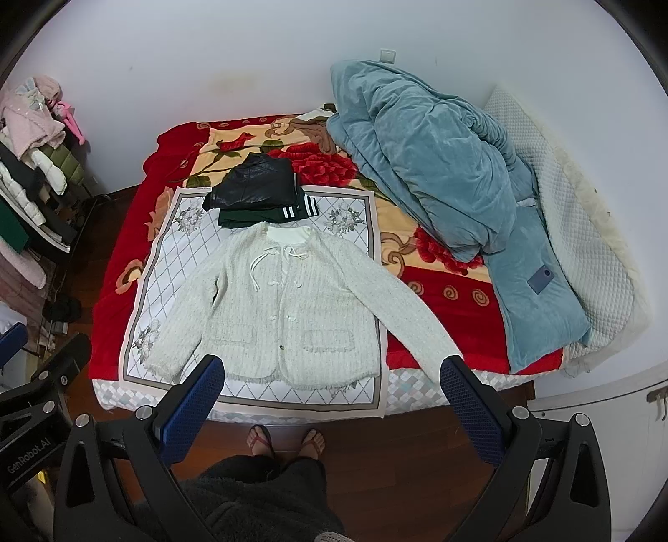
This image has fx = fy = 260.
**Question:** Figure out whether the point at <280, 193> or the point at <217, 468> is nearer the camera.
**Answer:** The point at <217, 468>.

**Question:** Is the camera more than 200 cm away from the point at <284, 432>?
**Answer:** No.

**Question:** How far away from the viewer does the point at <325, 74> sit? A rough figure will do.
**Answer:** 115 cm.

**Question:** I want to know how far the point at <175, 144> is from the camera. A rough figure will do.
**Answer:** 122 cm.

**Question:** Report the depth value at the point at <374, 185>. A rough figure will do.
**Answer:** 115 cm.

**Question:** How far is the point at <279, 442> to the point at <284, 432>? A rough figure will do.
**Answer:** 6 cm.

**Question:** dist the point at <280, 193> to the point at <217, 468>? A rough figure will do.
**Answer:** 100 cm.

